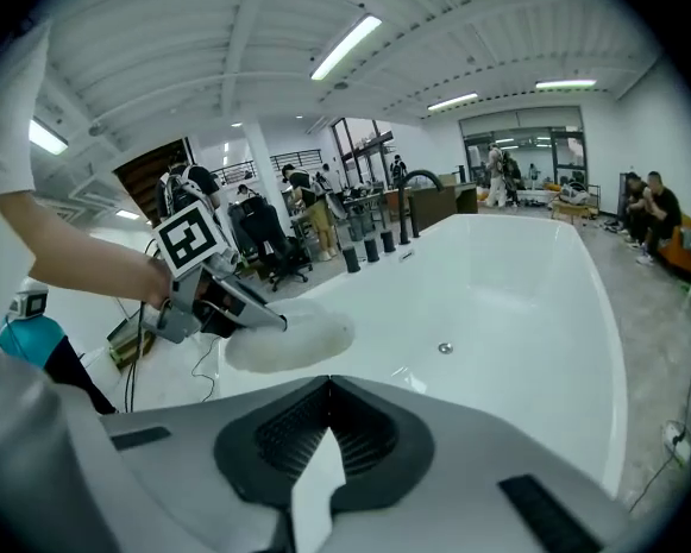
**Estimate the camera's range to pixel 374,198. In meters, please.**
3.399

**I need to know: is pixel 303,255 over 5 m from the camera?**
No

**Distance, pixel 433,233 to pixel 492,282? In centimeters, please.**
52.0

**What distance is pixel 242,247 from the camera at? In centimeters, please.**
266.3

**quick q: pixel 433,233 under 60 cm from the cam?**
No

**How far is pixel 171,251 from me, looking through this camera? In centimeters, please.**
14.2

